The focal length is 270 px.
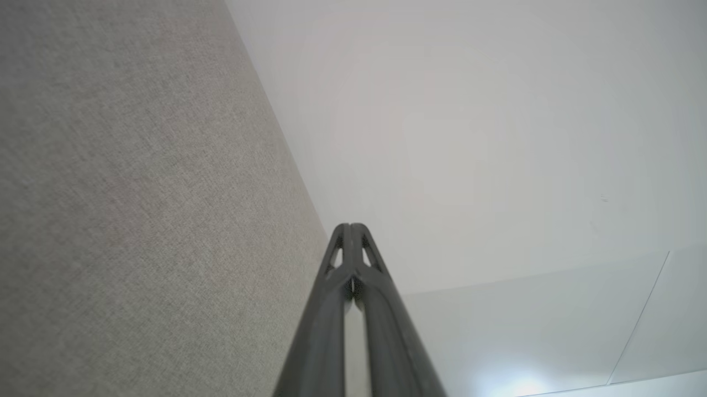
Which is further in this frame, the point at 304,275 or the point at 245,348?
the point at 304,275

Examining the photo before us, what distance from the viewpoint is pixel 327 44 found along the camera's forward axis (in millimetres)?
502

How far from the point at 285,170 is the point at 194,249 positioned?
7.83 inches

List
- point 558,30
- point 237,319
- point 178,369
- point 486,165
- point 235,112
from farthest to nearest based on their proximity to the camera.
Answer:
point 486,165 → point 558,30 → point 235,112 → point 237,319 → point 178,369

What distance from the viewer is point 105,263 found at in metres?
0.136

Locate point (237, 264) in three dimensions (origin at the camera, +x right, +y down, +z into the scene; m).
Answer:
(-0.097, 0.062, 0.227)

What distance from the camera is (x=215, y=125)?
0.244 meters

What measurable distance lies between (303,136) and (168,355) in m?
0.491

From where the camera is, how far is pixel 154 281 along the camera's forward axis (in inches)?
6.23

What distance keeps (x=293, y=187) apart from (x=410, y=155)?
318mm

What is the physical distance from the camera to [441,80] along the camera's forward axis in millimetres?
520

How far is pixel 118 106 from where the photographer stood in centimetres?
15.9

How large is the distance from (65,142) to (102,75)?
0.050 m

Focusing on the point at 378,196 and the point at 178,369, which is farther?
the point at 378,196

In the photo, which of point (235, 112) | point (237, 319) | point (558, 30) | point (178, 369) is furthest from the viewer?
point (558, 30)

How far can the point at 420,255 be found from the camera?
762mm

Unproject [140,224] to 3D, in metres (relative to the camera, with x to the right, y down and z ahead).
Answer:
(-0.126, 0.020, 0.157)

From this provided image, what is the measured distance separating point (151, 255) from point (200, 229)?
42 millimetres

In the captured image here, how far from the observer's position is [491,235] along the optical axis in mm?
693

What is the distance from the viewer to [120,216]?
0.484 ft

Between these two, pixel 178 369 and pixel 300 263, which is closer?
pixel 178 369

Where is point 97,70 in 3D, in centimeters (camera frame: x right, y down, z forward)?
(-14.9, -7.0, 15.1)

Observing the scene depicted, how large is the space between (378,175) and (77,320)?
563 millimetres
